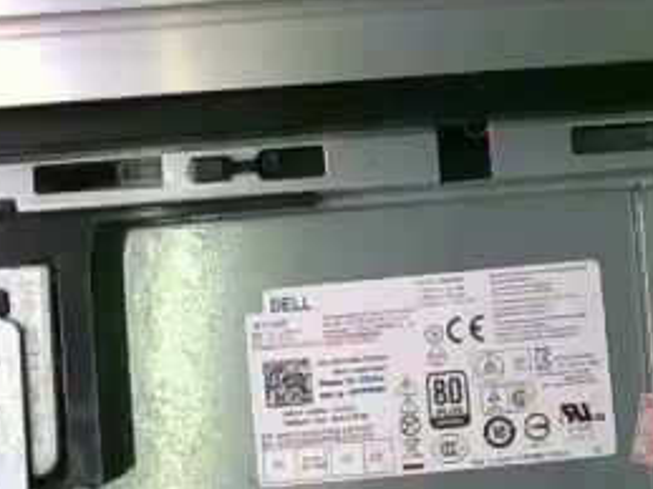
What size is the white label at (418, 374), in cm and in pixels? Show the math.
Physical span ≈ 7.7 cm
Edge pixels: (250, 390), (606, 357)
Apparent span = sqrt((606 - 250)^2 + (390 - 357)^2) = 358 px
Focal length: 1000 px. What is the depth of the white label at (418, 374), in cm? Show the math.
Depth = focal length * physical span / apparent span = 1000 * 7.7 / 358 = 21.5 cm
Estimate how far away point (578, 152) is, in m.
0.209
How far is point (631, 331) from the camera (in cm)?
21.6
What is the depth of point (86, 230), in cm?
20.8
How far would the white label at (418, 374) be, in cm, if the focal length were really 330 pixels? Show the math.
Depth = focal length * physical span / apparent span = 330 * 7.7 / 358 = 7.1 cm
